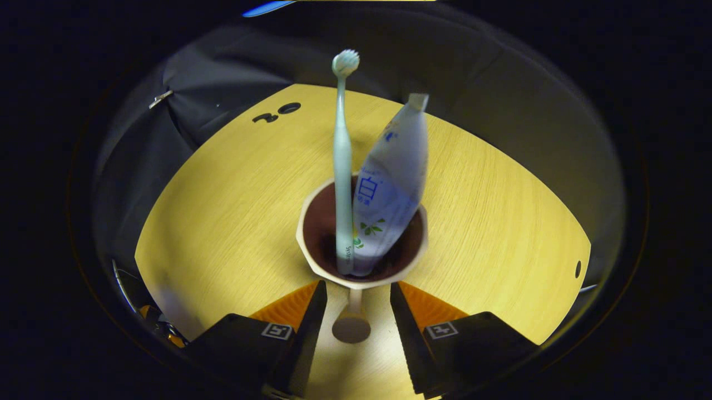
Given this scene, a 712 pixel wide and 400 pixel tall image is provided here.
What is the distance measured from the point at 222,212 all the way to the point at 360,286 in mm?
261

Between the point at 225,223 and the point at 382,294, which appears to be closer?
the point at 382,294

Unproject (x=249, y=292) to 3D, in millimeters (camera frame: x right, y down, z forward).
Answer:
(-140, 130, 176)

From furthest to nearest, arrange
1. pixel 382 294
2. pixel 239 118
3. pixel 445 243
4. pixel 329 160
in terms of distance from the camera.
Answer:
pixel 239 118 > pixel 329 160 > pixel 445 243 > pixel 382 294

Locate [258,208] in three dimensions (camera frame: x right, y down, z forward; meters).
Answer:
(-0.139, 0.006, 0.227)

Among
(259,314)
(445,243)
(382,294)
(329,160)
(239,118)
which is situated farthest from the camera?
(239,118)

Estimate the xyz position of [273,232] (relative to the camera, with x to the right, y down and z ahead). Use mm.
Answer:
(-108, 41, 212)

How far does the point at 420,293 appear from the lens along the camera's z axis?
4.55 inches

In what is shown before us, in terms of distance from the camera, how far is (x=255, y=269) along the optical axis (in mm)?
191

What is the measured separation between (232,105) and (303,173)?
1.720ft

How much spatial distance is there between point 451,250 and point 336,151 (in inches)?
7.67

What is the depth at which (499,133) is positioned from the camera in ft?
0.752

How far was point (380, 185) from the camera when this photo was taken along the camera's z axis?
8.7 centimetres

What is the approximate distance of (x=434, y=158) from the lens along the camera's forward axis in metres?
0.258

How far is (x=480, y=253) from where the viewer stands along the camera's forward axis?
0.630ft

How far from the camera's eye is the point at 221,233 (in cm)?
21.1

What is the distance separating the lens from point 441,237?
206 millimetres

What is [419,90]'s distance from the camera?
252 millimetres

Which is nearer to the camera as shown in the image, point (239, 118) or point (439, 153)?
point (439, 153)

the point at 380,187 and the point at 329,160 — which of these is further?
the point at 329,160

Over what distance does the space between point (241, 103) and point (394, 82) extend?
0.508 meters

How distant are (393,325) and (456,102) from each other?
39.7cm

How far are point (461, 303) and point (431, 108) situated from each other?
384 millimetres
